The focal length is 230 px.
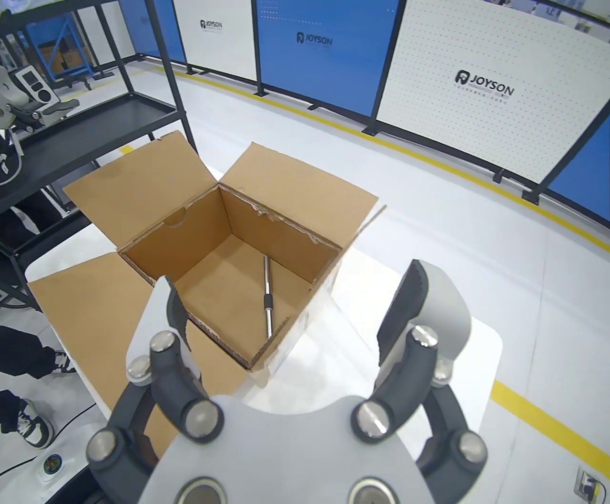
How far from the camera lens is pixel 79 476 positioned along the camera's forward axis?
51.0cm

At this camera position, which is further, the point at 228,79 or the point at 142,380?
the point at 228,79

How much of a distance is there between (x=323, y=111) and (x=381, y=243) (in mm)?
1778

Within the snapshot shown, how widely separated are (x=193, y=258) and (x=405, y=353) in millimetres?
518

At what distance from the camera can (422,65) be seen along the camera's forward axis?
61.58 inches

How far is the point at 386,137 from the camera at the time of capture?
2.085m

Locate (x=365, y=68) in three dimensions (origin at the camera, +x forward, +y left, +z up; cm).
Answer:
(178.7, -57.1, 154.4)

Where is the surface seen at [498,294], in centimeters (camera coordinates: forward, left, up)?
(120.3, -110.7, -20.7)

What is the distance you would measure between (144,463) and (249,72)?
3.247 meters

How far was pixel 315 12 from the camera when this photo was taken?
67.39 inches

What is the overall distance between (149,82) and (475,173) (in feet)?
12.688

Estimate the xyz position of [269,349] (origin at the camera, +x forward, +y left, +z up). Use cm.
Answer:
(27.7, 3.2, -11.2)

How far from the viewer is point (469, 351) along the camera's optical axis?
1.428ft

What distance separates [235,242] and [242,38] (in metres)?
2.822

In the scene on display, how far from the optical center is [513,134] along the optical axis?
59.81 inches

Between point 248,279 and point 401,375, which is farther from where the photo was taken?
point 248,279

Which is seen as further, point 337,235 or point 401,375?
point 337,235

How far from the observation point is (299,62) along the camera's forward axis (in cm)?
206.5

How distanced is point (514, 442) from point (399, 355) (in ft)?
4.346

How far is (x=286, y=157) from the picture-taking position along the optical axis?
0.467m

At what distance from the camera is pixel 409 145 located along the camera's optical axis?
2.014 metres

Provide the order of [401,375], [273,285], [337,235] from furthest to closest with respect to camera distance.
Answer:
1. [273,285]
2. [337,235]
3. [401,375]

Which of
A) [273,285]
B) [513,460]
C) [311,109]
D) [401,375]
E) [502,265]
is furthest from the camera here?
[311,109]
